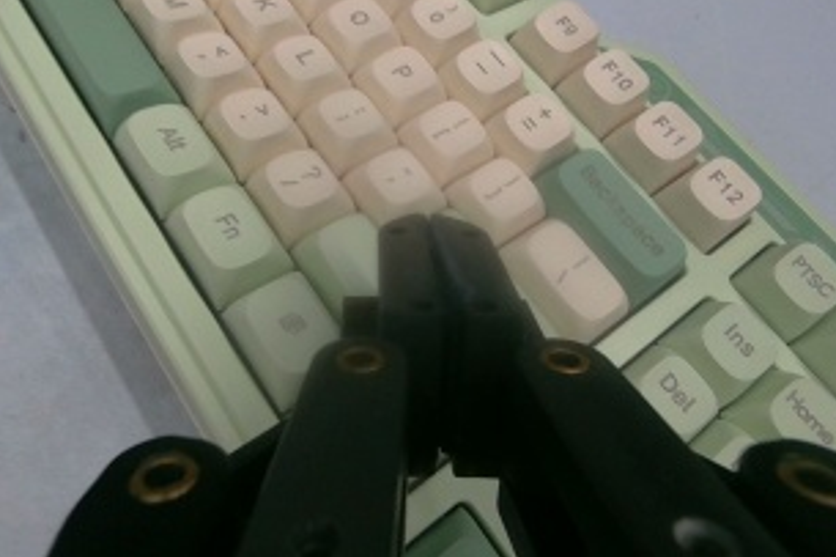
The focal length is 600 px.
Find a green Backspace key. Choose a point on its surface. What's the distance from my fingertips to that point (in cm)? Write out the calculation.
Where the fingertips would meet: pixel (427, 284), depth ≈ 11.2 cm
Green Backspace key: pixel (612, 220), depth ≈ 13.2 cm
Ahead = object depth − fingertip depth = 13.2 − 11.2 = 2.0 cm
Right of the fingertips ≈ 4.3 cm
Down from the fingertips ≈ -1.3 cm
Straight-line distance = √(ahead² + right² + down²) = √(2.0² + 4.3² + (-1.3)²) = 4.9 cm
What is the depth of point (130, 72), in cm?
12.9
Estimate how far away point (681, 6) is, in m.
0.24
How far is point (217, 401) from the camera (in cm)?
10.9
